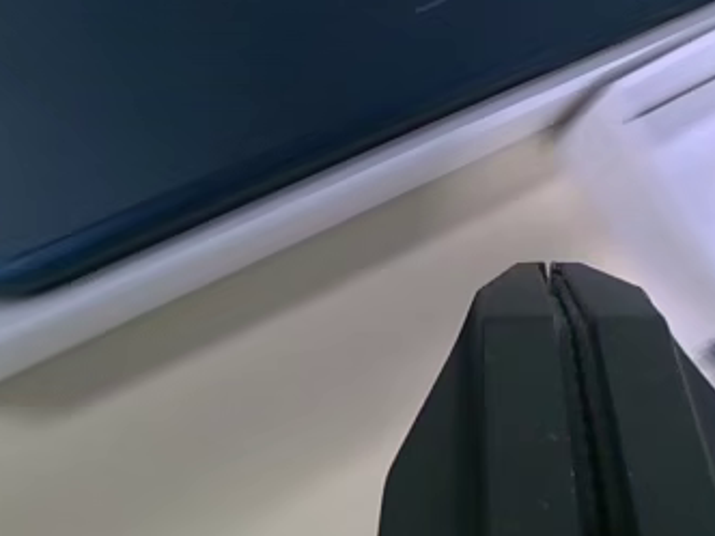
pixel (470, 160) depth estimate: 143 millimeters
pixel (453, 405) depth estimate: 72 millimeters
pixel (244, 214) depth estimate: 129 millimeters
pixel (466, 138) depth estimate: 137 millimeters
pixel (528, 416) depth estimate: 66 millimeters
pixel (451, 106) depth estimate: 134 millimeters
